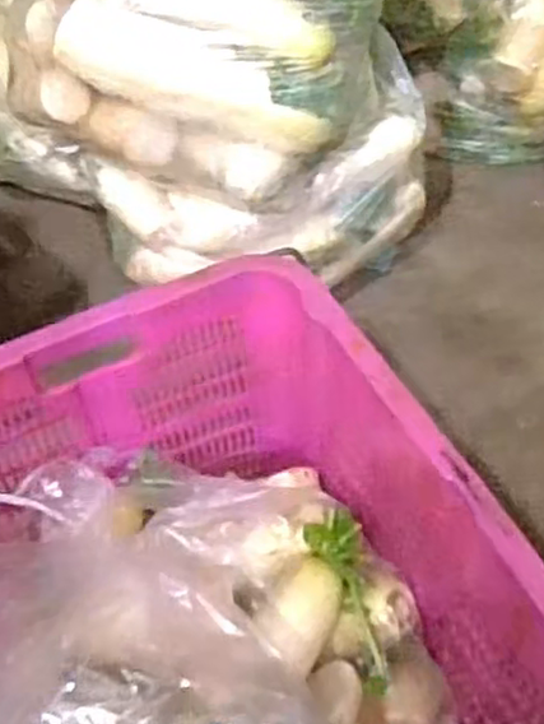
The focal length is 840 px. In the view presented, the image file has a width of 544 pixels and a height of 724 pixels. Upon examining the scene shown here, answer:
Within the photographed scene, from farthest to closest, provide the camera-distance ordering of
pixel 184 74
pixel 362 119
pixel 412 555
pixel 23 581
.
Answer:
pixel 362 119, pixel 184 74, pixel 412 555, pixel 23 581

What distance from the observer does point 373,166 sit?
1071 millimetres

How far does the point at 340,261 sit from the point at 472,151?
439 millimetres

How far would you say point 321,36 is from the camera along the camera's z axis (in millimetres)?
876

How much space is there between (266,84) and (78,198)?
22.72 inches

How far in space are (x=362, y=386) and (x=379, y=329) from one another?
45.7cm

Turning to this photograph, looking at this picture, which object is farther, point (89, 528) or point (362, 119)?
point (362, 119)

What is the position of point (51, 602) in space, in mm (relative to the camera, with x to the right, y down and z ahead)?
(-172, 185, 682)

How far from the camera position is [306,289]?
32.00 inches

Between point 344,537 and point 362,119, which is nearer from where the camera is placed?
point 344,537

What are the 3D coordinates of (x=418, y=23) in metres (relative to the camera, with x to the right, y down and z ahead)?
(0.223, -0.514, 1.235)

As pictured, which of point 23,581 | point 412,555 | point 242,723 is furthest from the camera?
point 412,555

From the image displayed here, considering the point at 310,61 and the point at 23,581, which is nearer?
the point at 23,581

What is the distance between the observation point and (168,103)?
941mm

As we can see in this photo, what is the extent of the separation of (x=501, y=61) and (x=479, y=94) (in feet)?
0.405

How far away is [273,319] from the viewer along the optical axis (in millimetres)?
870

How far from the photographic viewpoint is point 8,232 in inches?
54.29

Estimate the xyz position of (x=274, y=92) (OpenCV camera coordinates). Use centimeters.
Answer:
(0.3, -29.9, 90.7)

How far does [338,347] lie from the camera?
795mm

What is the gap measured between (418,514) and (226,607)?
20.1 centimetres

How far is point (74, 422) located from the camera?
879 mm

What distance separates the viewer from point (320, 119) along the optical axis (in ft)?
3.014

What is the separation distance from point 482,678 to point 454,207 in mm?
781
